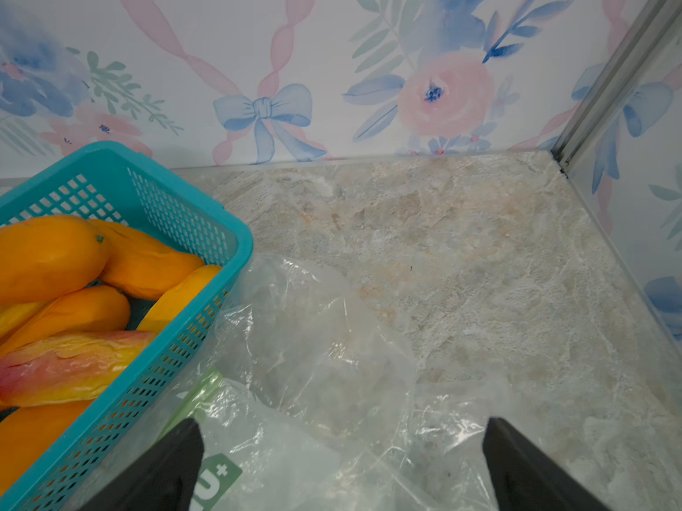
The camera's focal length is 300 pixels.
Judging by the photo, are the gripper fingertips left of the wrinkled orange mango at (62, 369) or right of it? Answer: Right
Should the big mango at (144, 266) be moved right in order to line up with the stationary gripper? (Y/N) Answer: Y
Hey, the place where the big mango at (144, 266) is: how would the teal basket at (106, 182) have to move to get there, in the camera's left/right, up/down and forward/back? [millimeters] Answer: Right 67 mm; down 97 mm; back 29 mm
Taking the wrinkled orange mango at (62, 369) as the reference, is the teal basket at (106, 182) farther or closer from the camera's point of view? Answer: Farther
